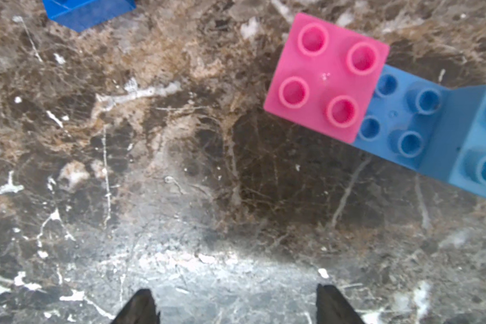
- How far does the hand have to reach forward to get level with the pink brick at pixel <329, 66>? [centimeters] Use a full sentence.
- The along-axis distance from the fingertips to the pink brick at pixel <329, 66> works out to 3.0 cm.
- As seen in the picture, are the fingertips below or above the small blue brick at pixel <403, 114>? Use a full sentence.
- In the picture, the fingertips are below the small blue brick at pixel <403, 114>.
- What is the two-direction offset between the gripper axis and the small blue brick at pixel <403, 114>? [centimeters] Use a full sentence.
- The alignment correction needed for the small blue brick at pixel <403, 114> in the tool frame is 6.4 cm to the right and 4.7 cm up.
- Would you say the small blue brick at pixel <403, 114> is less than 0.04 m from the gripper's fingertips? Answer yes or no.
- no
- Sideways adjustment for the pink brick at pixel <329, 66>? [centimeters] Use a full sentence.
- The TCP must translate sideways to align with the pink brick at pixel <329, 66>, by 2.9 cm to the right.
